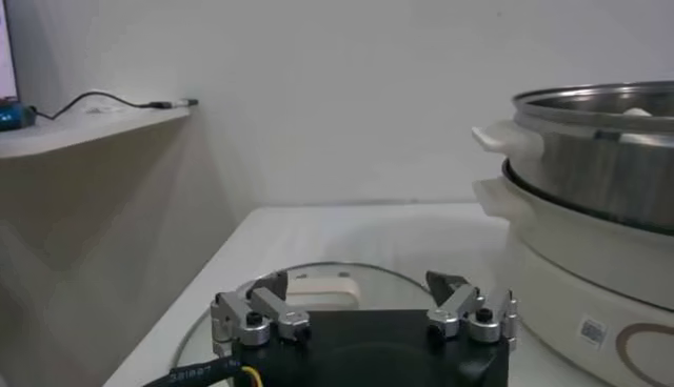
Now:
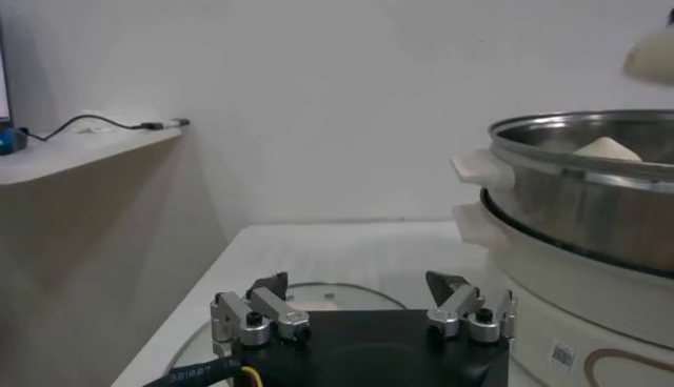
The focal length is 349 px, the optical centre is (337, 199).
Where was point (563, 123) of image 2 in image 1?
[591, 96]
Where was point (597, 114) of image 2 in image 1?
[626, 86]
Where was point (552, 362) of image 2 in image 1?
[581, 339]
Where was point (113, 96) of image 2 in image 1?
[120, 75]
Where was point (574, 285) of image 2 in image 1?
[608, 257]
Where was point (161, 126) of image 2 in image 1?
[169, 105]
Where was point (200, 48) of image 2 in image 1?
[209, 25]
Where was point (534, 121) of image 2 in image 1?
[560, 94]
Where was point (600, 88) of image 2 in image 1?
[625, 64]
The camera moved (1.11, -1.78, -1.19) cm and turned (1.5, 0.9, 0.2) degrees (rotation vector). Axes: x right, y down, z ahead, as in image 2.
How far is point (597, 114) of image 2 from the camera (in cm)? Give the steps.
In image 1: (626, 86)
Lens distortion: small
Corrected for the turn = (626, 86) rotated by (-1.5, -0.9, -0.2) degrees = (614, 96)
Disparity in y = 96 - 114 = -18 px
Pixels from centre = 96 - 199 = -103 px
Depth = (focal length * move down - pixels from centre * move ahead) / disparity = (349 * (-1.78) - (-103) * (-1.19)) / (-18) = (-621.22 - 122.57) / (-18) = -743.79 / (-18) = 41.3 cm
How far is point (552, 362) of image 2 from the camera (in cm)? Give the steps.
In image 1: (581, 339)
Lens distortion: small
Corrected for the turn = (581, 339) rotated by (-1.5, -0.9, -0.2) degrees = (576, 347)
Disparity in x = 576 - 552 = 24 px
Pixels from centre = 576 - 337 = 239 px
Depth = (focal length * move right - pixels from centre * move ahead) / disparity = (349 * 1.11 - 239 * (-1.19)) / 24 = (387.39 - (-284.41)) / 24 = 671.8 / 24 = 28.0 cm
